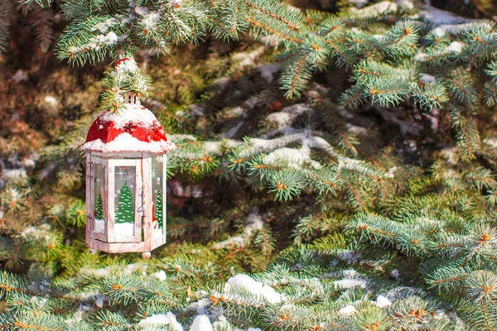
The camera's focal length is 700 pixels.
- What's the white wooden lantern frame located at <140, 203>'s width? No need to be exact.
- Looks like 12 centimeters.
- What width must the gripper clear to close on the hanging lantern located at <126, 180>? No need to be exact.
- Just about 12 centimeters.
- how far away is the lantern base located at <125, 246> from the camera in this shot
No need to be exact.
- Around 105 centimeters.
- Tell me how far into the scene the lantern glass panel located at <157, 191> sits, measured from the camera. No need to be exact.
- Roughly 112 centimeters.
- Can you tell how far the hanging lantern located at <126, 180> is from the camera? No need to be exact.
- Estimated at 107 centimeters.
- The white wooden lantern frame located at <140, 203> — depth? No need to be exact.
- It's about 106 centimeters away.
